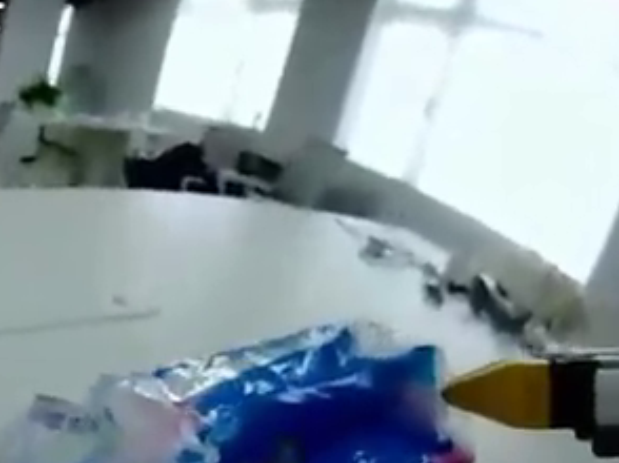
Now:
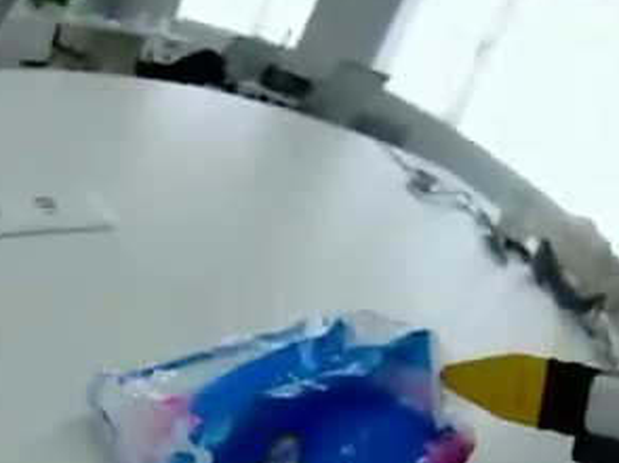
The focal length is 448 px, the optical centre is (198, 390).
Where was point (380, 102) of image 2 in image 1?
[344, 173]
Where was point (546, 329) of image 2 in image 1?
[470, 346]
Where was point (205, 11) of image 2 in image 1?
[178, 99]
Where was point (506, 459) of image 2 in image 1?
hidden
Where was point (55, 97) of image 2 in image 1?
[90, 218]
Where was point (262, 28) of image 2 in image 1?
[232, 113]
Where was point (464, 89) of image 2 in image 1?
[417, 149]
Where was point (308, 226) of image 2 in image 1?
[275, 301]
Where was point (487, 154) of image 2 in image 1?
[444, 206]
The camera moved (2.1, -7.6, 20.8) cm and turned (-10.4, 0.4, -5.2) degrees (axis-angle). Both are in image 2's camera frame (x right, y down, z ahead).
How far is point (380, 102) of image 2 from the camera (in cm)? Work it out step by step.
Same point in image 1: (344, 173)
Lens distortion: too large to triangulate
Estimated depth ≈ 196.8 cm
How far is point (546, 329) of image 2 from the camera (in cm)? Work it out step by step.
Same point in image 1: (470, 346)
Lens distortion: too large to triangulate
Estimated depth ≈ 47.5 cm
